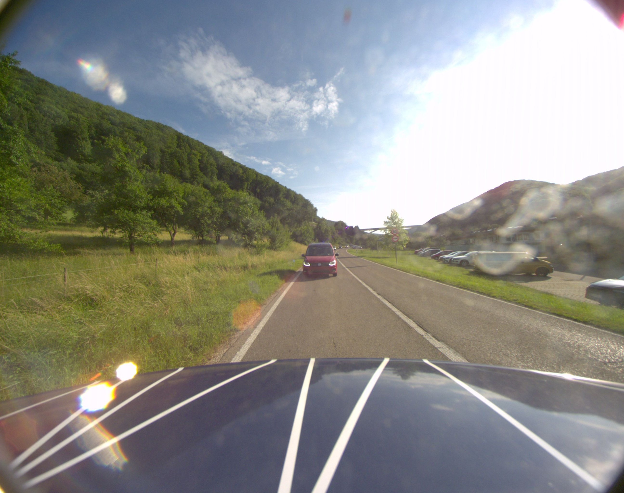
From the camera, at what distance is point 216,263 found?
46.3ft

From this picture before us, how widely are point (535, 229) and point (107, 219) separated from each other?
6563cm

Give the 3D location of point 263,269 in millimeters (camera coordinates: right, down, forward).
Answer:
(-3144, 1299, 13721)

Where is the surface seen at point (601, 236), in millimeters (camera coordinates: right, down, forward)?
(26499, -1144, 20174)

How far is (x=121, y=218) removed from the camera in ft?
48.5

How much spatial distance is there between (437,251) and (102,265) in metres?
50.5

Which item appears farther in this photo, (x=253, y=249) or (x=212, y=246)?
(x=253, y=249)

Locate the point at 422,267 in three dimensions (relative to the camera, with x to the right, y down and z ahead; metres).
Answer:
(9.17, 1.53, 18.39)

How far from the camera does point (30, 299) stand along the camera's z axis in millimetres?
5884

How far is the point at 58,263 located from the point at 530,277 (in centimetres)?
3113

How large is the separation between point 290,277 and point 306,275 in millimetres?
1356

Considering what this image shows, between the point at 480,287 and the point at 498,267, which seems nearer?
the point at 480,287

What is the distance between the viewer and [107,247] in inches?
746

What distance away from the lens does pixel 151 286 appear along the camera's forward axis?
8442mm

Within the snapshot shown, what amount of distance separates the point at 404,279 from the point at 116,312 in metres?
10.7

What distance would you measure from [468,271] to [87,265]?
94.0 feet

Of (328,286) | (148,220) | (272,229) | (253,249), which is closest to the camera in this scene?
(328,286)

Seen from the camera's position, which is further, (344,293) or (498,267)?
(498,267)

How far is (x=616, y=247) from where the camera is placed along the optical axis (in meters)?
18.9

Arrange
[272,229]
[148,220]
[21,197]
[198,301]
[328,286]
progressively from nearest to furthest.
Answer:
[198,301] < [328,286] < [21,197] < [148,220] < [272,229]

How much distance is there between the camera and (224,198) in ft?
87.1

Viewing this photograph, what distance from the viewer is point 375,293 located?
24.8 ft

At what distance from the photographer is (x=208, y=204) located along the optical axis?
75.6 ft
